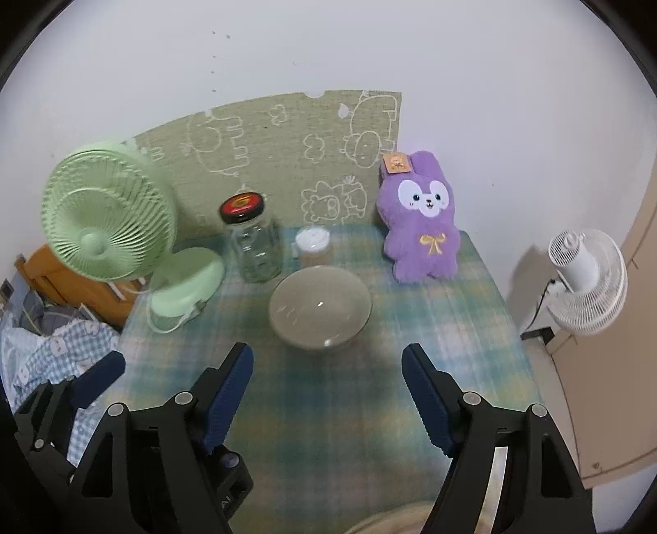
(1) How far off is pixel <342, 226> from pixel <446, 324>?
A: 19 inches B: 11 inches C: 6 inches
Solution: B
(2) How much distance lies between pixel <336, 322> and pixel <135, 165>, point to point?
A: 12 inches B: 7 inches
Solution: A
(3) between pixel <135, 165> and pixel <457, 242> which is further from camera
A: pixel <457, 242> B: pixel <135, 165>
Solution: A
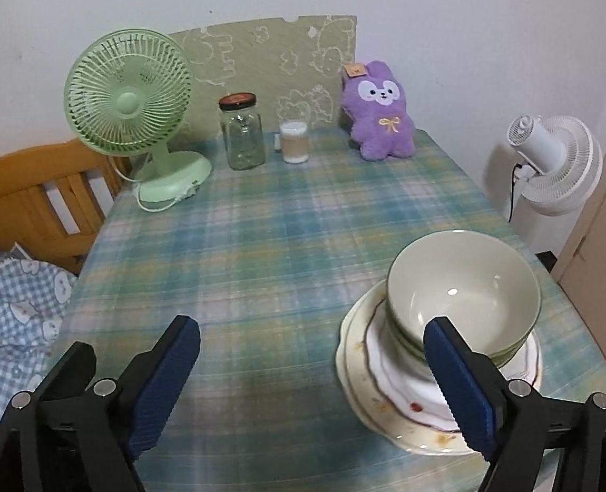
(4) How far off is pixel <370, 253> from pixel <418, 277>?
A: 7 inches B: 2 inches C: 4 inches D: 14 inches
Solution: A
(5) How much distance lies between pixel <238, 155> and pixel <78, 10>, point to point?
A: 20 inches B: 10 inches
Solution: A
(6) between pixel <449, 166> and pixel <302, 486> which is further from camera
A: pixel <449, 166> B: pixel <302, 486>
Solution: A
